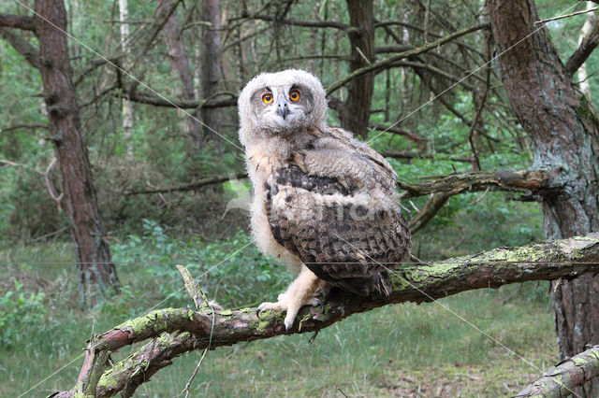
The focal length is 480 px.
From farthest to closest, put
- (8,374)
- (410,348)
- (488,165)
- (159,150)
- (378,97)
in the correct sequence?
(378,97), (159,150), (488,165), (410,348), (8,374)

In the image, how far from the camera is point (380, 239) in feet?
7.34

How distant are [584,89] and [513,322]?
672 centimetres

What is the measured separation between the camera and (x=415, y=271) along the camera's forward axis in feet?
8.16

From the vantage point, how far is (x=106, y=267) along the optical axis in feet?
20.3

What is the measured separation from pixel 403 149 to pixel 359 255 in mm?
7188

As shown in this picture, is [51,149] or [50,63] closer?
[50,63]

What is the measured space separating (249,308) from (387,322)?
365 centimetres

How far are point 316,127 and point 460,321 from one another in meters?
4.13

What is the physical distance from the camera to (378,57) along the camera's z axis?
9258mm

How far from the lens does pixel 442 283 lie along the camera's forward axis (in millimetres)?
2443

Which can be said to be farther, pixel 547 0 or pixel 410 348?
pixel 547 0

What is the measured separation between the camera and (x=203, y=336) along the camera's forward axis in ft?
6.52

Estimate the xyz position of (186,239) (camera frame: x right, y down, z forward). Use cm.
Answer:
(-190, 68, 808)

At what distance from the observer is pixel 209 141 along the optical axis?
9.86 meters

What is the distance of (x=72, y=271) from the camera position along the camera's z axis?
7.12m

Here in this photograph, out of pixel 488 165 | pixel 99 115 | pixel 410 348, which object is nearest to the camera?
pixel 410 348

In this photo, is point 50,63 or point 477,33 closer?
point 50,63

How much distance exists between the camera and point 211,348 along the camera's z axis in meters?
2.08

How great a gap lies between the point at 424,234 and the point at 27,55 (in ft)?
18.1

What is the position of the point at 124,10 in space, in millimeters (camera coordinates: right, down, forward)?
(-4777, -5134, 13086)

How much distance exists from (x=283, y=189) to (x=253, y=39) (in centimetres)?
1290

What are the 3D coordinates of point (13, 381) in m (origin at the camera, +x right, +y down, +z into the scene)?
(-2.43, 1.56, 4.09)
